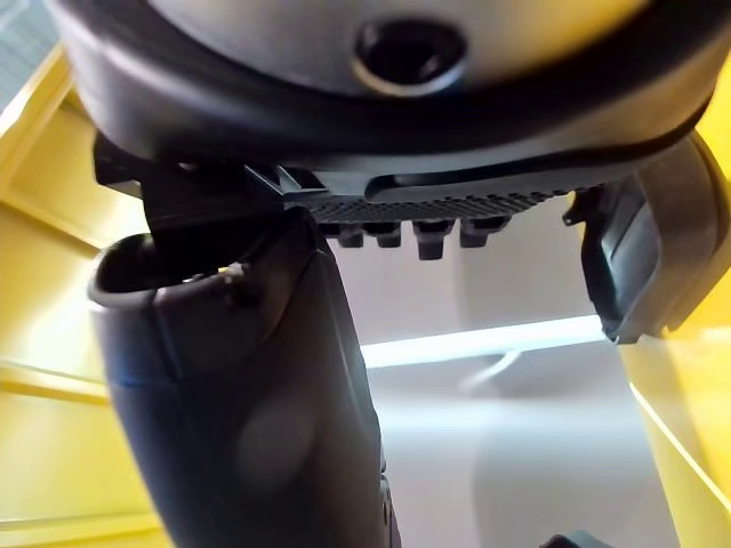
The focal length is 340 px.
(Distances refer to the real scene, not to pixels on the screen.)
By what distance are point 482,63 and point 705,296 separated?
0.110 m

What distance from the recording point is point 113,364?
57 millimetres

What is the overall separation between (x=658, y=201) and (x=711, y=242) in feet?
0.054

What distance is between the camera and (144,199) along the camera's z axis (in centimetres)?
6.2

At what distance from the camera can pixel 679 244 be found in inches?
3.69

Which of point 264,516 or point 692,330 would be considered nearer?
point 264,516

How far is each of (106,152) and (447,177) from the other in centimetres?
6.1

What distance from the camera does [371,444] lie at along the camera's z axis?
8.3 centimetres

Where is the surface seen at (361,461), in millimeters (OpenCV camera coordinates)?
(-2, 41, 78)

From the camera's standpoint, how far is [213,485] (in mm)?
62

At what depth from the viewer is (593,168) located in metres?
0.060

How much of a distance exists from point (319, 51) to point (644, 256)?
0.359 feet

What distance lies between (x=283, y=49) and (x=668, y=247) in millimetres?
109

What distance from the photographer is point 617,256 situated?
115mm

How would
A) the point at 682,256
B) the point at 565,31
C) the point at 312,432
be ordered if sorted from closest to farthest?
the point at 565,31 → the point at 312,432 → the point at 682,256

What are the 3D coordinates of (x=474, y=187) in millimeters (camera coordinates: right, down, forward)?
(20, -18, 67)

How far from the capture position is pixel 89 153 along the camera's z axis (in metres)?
0.194

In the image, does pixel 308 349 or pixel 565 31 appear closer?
pixel 565 31

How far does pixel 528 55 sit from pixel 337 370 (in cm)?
6.5

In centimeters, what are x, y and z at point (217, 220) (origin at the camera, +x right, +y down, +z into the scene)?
(-2.9, -1.1, 6.4)

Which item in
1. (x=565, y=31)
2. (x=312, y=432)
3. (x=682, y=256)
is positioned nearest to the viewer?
(x=565, y=31)

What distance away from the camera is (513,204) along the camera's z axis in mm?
80

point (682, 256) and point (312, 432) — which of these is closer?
point (312, 432)
